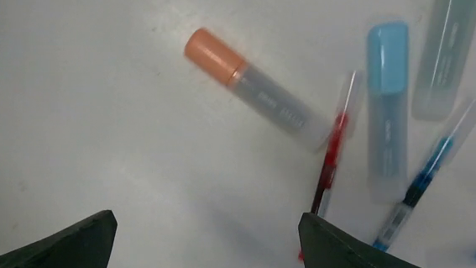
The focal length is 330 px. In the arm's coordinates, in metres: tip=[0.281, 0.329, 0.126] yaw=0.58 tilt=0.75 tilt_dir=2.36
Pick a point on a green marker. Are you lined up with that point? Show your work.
Green marker: pixel (456, 9)
Going straight down, the gripper lands at: (237, 183)
Error right in the picture ≈ 0.140 m
Error up in the picture ≈ 0.117 m
Picture right, in the arm's axes = (cos(yaw), sin(yaw)) = (cos(0.58), sin(0.58)) = (0.836, 0.548)
Picture up, in the arm's axes = (-sin(yaw), cos(yaw)) = (-0.548, 0.836)
Move = error right × picture right + error up × picture up = 0.140 × (0.836, 0.548) + 0.117 × (-0.548, 0.836) = (0.053, 0.175) m
Goal = tip + move = (0.281, 0.329) + (0.053, 0.175) = (0.334, 0.504) m
Length of the move = √(0.053² + 0.175²) = 0.183 m
Lined up (within 0.02 m)? 0.183 ≥ 0.02, so no
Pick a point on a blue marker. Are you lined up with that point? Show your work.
Blue marker: pixel (461, 123)
Going straight down, the gripper lands at: (237, 183)
Error right in the picture ≈ 0.152 m
Error up in the picture ≈ 0.045 m
Picture right, in the arm's axes = (cos(yaw), sin(yaw)) = (cos(0.58), sin(0.58)) = (0.836, 0.548)
Picture up, in the arm's axes = (-sin(yaw), cos(yaw)) = (-0.548, 0.836)
Move = error right × picture right + error up × picture up = 0.152 × (0.836, 0.548) + 0.045 × (-0.548, 0.836) = (0.102, 0.121) m
Goal = tip + move = (0.281, 0.329) + (0.102, 0.121) = (0.383, 0.450) m
Length of the move = √(0.102² + 0.121²) = 0.158 m
Lined up (within 0.02 m)? 0.158 ≥ 0.02, so no
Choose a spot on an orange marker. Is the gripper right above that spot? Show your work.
Orange marker: pixel (259, 91)
Going straight down, the gripper lands at: (237, 183)
Error right in the picture ≈ 0.016 m
Error up in the picture ≈ 0.068 m
Picture right, in the arm's axes = (cos(yaw), sin(yaw)) = (cos(0.58), sin(0.58)) = (0.836, 0.548)
Picture up, in the arm's axes = (-sin(yaw), cos(yaw)) = (-0.548, 0.836)
Move = error right × picture right + error up × picture up = 0.016 × (0.836, 0.548) + 0.068 × (-0.548, 0.836) = (-0.024, 0.066) m
Goal = tip + move = (0.281, 0.329) + (-0.024, 0.066) = (0.257, 0.395) m
Length of the move = √((-0.024)² + 0.066²) = 0.070 m
Lined up (within 0.02 m)? 0.070 ≥ 0.02, so no
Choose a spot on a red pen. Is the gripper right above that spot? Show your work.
Red pen: pixel (351, 93)
Going straight down, the gripper lands at: (237, 183)
Error right in the picture ≈ 0.079 m
Error up in the picture ≈ 0.066 m
Picture right, in the arm's axes = (cos(yaw), sin(yaw)) = (cos(0.58), sin(0.58)) = (0.836, 0.548)
Picture up, in the arm's axes = (-sin(yaw), cos(yaw)) = (-0.548, 0.836)
Move = error right × picture right + error up × picture up = 0.079 × (0.836, 0.548) + 0.066 × (-0.548, 0.836) = (0.030, 0.098) m
Goal = tip + move = (0.281, 0.329) + (0.030, 0.098) = (0.311, 0.427) m
Length of the move = √(0.030² + 0.098²) = 0.102 m
Lined up (within 0.02 m)? 0.102 ≥ 0.02, so no
